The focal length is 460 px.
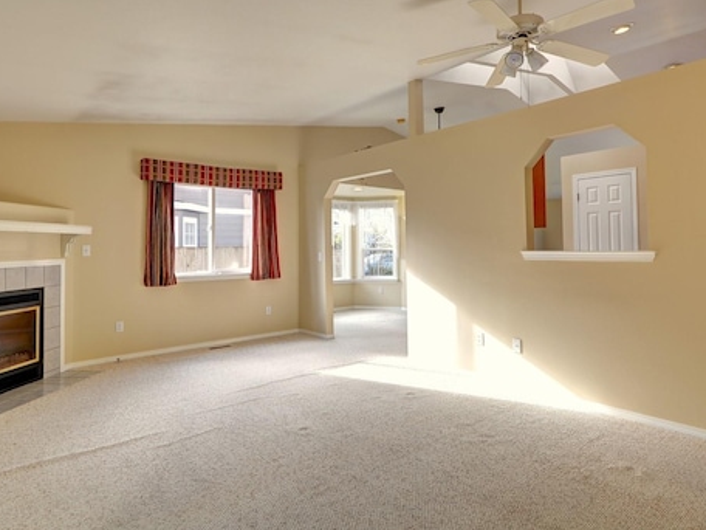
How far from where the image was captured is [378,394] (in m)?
3.90

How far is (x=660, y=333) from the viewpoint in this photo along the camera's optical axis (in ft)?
9.50

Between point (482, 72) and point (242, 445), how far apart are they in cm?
448

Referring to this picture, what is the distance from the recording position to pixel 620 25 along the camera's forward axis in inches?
138

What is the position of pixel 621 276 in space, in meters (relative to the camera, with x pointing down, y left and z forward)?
(0.08, -1.88, 3.07)

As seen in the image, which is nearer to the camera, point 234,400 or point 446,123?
point 234,400

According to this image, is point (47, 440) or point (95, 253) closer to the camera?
point (47, 440)

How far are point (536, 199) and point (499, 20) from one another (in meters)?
3.34

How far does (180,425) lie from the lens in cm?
336

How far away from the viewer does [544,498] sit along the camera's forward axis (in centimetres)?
221

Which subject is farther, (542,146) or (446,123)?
(446,123)

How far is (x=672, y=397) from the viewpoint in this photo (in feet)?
9.44

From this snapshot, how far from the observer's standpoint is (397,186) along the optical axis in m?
8.05

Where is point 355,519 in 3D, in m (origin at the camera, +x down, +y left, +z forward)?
(1.15, -0.02, 2.13)

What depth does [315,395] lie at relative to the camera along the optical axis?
154 inches

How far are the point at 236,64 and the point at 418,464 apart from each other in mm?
3231

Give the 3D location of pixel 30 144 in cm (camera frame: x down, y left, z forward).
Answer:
(-122, 324, 480)

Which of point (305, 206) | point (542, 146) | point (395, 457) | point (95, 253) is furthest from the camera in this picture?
point (305, 206)

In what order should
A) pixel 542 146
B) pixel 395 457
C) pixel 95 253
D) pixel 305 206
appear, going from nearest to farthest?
pixel 395 457
pixel 542 146
pixel 95 253
pixel 305 206

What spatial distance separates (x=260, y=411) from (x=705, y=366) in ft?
9.96

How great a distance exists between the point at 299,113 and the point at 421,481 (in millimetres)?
4448

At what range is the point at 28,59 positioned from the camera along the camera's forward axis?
10.7 feet

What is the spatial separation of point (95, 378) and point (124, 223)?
1704 mm
